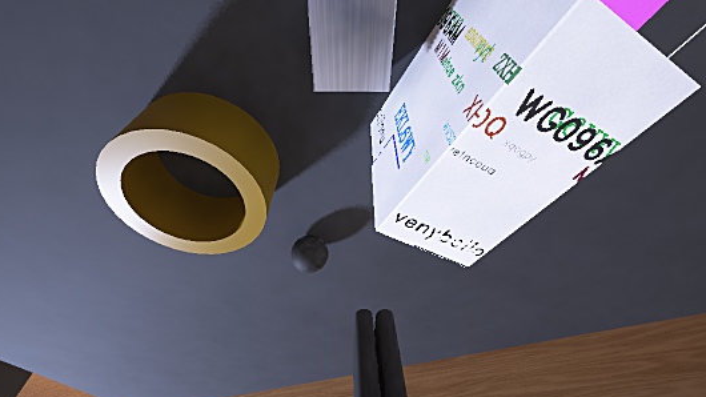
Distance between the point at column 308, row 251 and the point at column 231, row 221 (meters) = 0.067
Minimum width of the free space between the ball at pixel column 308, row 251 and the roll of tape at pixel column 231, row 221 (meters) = 0.044
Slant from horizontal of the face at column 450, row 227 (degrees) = 0
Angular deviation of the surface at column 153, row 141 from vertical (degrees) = 90
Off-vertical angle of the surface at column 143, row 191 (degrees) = 0
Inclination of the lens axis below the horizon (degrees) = 49
